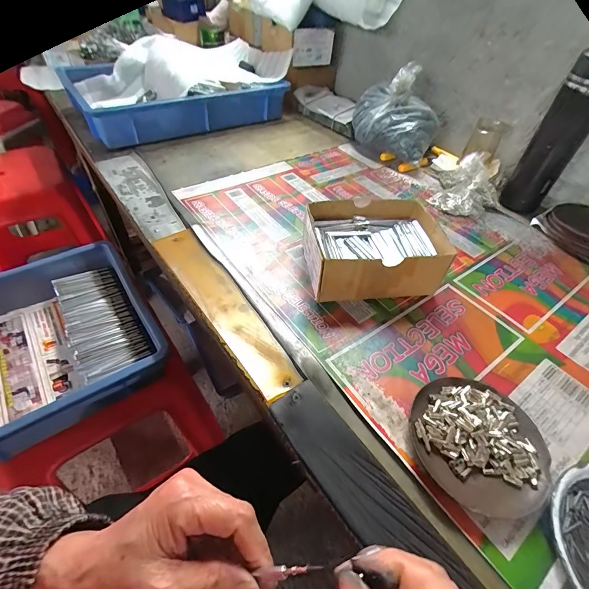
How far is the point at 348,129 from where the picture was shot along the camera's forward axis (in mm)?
735

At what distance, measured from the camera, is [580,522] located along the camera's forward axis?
0.259 meters

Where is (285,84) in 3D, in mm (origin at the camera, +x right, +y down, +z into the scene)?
(-20, -457, 717)

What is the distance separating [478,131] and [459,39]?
0.583ft

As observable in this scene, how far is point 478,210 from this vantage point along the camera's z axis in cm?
56.2

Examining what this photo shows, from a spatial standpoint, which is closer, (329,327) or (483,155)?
(329,327)

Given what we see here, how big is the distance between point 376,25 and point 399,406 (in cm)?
71.4

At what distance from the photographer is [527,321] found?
0.404 m

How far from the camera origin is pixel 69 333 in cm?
48.6

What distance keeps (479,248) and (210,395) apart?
0.809 metres

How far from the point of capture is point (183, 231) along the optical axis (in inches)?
18.89

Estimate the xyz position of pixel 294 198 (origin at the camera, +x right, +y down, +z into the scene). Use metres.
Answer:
(0.000, -0.160, 0.547)

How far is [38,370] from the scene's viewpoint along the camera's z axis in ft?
1.624

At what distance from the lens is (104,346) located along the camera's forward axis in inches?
19.22

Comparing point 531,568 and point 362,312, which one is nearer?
point 531,568

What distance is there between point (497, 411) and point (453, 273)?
209mm

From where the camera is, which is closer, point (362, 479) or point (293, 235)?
point (362, 479)

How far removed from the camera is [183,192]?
0.557 meters

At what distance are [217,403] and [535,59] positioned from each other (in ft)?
3.390

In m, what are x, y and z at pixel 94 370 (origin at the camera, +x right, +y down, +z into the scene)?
(-0.278, 0.106, 0.457)

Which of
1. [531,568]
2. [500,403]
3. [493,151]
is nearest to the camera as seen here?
[531,568]

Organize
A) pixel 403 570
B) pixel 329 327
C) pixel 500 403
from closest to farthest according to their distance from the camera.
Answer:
pixel 403 570 → pixel 500 403 → pixel 329 327

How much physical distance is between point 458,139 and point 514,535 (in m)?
0.686
